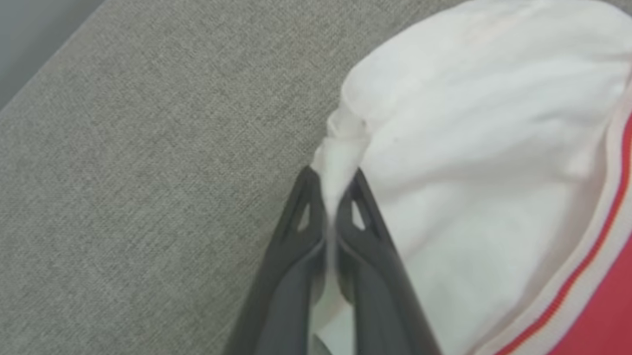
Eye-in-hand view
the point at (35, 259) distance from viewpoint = 16.1 centimeters
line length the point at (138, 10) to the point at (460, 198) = 15.1 centimeters
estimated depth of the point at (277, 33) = 16.0 centimeters
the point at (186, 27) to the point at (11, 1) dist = 30.7 centimeters
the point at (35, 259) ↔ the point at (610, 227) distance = 20.2 centimeters
